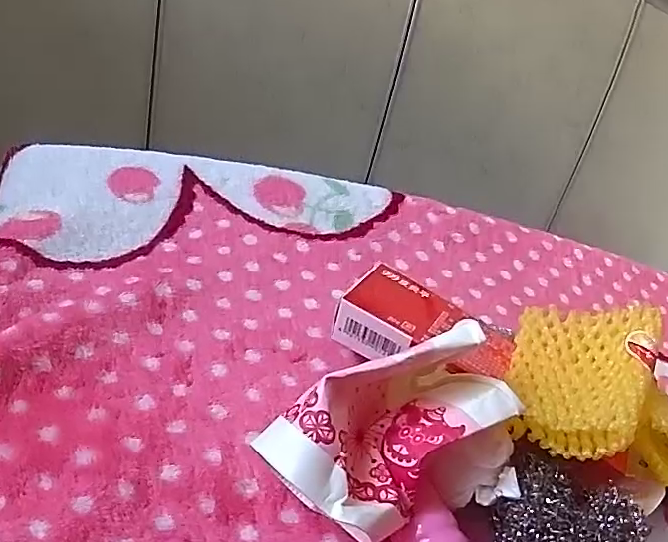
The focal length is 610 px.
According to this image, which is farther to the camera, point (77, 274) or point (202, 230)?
point (202, 230)

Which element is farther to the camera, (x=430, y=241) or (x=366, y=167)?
(x=366, y=167)

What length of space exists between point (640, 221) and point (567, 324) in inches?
44.81

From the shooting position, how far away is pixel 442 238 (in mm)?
365

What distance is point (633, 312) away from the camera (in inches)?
9.18

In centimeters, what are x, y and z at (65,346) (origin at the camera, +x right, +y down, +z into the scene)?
(-10.4, 2.8, 22.2)

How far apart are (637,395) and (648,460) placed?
40 mm

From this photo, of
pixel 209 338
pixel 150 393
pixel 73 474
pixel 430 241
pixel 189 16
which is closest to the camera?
pixel 73 474

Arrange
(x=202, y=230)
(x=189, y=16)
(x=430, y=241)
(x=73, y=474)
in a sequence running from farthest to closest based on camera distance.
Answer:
(x=189, y=16) → (x=430, y=241) → (x=202, y=230) → (x=73, y=474)

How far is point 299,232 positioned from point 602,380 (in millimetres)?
178

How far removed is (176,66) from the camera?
0.965 meters

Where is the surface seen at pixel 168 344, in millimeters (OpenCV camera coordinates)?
(-67, 30, 244)

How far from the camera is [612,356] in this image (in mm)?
220

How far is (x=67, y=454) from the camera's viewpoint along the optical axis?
188 mm

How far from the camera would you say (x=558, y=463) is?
0.706 ft

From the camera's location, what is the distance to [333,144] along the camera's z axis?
1.084 m

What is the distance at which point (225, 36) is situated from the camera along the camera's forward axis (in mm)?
946

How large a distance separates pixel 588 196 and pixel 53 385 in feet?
3.848

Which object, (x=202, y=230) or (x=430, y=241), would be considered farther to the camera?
(x=430, y=241)

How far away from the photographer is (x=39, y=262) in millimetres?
260

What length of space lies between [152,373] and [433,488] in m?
0.115

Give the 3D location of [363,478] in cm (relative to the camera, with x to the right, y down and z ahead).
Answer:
(1.1, 6.3, 18.2)

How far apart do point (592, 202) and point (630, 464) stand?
3.557 ft
